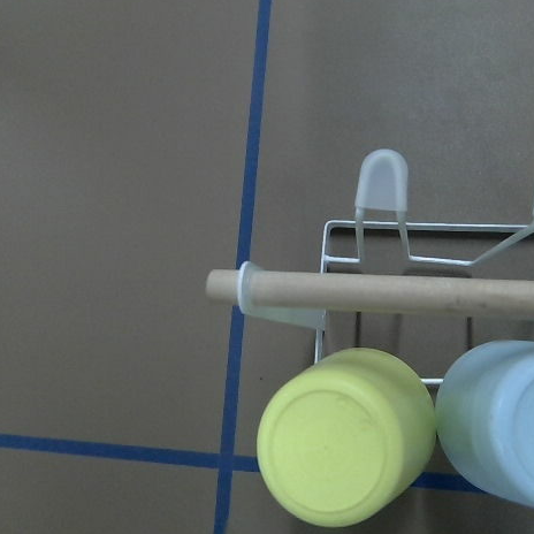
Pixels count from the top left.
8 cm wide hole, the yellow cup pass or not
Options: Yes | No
Yes
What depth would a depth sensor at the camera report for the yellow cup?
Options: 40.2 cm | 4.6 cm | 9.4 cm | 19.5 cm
19.5 cm
